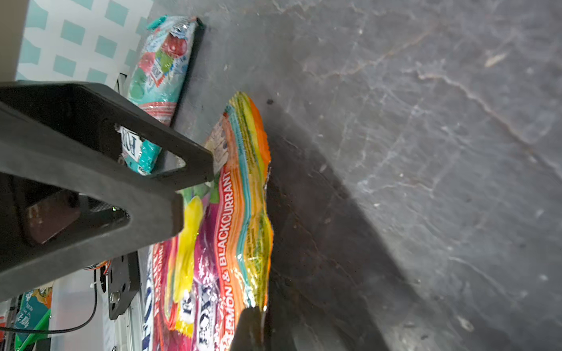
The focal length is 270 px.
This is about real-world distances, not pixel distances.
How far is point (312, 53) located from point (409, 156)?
7.6cm

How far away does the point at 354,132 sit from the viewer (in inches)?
4.73

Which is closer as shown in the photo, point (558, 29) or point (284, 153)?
point (558, 29)

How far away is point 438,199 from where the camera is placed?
0.09 meters

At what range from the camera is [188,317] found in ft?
0.40

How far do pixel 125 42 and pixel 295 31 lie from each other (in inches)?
17.82

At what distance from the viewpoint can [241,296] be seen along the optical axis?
0.10 metres

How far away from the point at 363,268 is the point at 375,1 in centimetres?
10.8

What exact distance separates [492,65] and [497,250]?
0.175 ft

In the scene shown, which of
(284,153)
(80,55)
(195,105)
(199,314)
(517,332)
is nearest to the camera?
(517,332)

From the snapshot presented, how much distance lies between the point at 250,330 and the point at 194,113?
19.6 centimetres

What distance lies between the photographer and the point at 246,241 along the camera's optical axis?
0.337 ft

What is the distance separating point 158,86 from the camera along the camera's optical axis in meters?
0.25

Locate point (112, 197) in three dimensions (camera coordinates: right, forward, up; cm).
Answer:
(-5.5, 8.2, -0.7)

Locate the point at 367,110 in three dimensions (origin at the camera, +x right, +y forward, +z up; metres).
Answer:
(0.036, 0.117, 0.026)

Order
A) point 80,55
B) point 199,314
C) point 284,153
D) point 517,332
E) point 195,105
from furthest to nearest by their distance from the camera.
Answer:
1. point 80,55
2. point 195,105
3. point 284,153
4. point 199,314
5. point 517,332

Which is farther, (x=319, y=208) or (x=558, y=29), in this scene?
(x=319, y=208)

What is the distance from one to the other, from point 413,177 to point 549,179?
0.03 m

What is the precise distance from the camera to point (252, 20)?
0.632 feet

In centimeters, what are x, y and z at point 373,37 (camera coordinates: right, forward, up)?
(4.0, 12.1, 5.6)

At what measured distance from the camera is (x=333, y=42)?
136mm

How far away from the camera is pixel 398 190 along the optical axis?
4.07 inches

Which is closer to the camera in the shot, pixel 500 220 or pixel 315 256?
pixel 500 220
